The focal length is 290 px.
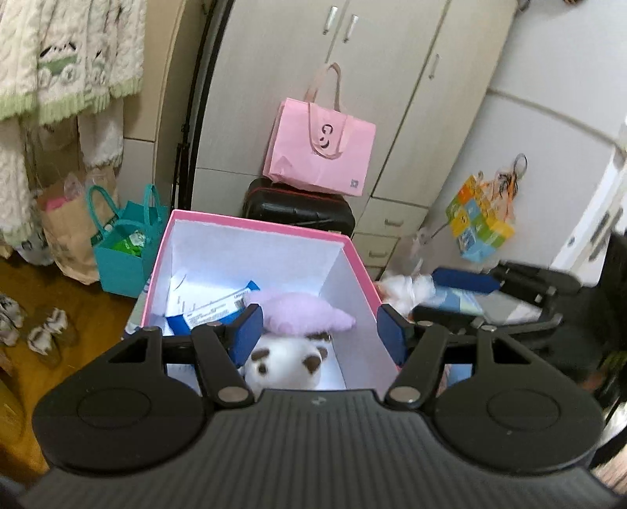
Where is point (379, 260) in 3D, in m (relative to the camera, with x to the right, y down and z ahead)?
(0.323, 0.097, 1.473)

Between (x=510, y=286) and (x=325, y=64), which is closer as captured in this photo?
(x=510, y=286)

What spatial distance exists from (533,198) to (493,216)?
0.578ft

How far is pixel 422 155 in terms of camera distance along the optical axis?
1136mm

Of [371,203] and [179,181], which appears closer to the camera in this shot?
[179,181]

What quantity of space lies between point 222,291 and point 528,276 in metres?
0.337

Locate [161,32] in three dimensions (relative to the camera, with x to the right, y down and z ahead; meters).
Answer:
(-0.526, -0.710, 0.694)

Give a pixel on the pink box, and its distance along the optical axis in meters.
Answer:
[250, 225], 0.313 meters

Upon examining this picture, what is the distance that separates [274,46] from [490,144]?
0.920 m

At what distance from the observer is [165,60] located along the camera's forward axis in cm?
76.4

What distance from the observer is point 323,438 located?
0.146 feet

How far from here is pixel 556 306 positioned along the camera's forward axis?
0.513 ft

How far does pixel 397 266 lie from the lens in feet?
4.651

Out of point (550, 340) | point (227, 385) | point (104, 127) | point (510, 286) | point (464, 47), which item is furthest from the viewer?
point (464, 47)

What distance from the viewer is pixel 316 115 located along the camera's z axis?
86.8 centimetres

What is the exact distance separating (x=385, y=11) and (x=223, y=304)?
1000 millimetres

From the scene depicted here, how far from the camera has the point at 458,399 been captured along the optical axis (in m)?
0.053

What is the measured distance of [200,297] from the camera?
1.093 feet

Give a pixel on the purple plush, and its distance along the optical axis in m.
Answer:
(301, 313), 0.260 m
